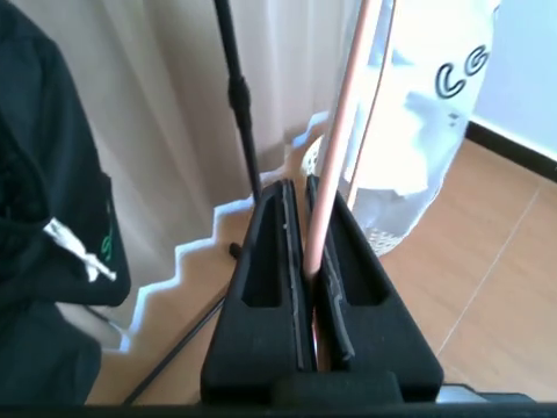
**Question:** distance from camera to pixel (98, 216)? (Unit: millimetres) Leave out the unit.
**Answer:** 526

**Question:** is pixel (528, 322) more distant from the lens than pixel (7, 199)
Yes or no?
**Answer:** Yes.

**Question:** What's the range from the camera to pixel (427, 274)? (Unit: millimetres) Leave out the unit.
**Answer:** 1201

